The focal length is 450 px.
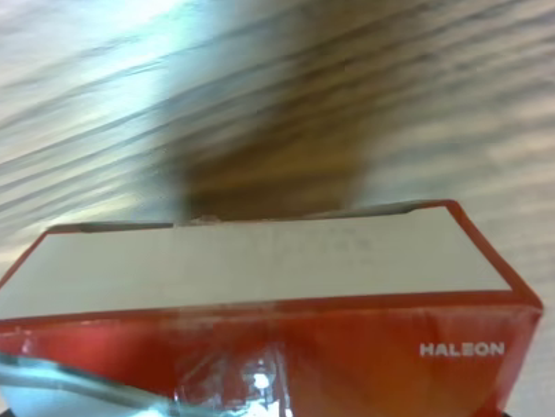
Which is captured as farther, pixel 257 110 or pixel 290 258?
pixel 257 110

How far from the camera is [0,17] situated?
9.9 cm

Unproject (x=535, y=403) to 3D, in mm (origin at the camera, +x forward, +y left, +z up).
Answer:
(160, -90, -69)

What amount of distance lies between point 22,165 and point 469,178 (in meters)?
0.119

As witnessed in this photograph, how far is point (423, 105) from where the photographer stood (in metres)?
0.110

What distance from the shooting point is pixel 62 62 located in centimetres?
10.4

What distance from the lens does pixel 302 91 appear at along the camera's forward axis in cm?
10.9

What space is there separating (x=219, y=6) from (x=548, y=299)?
126 mm

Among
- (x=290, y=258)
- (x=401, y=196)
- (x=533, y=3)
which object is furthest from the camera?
(x=401, y=196)

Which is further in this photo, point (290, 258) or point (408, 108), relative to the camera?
point (408, 108)

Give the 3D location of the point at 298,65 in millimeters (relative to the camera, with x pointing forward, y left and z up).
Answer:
(106, -5, 34)

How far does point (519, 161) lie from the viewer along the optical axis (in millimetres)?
118

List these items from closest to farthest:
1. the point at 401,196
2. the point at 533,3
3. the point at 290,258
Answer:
the point at 290,258 → the point at 533,3 → the point at 401,196

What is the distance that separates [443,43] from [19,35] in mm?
98

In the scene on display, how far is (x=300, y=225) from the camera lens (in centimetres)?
7.4

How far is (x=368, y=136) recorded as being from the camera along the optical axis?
11.4 centimetres

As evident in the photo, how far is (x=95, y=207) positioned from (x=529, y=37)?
0.381 ft

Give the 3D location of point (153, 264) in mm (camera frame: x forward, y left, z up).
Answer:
(65, 19, -8)

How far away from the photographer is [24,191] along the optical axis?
0.120 m

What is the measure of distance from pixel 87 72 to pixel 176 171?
32mm

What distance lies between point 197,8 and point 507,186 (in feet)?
0.297

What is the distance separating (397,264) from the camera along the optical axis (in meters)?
0.063
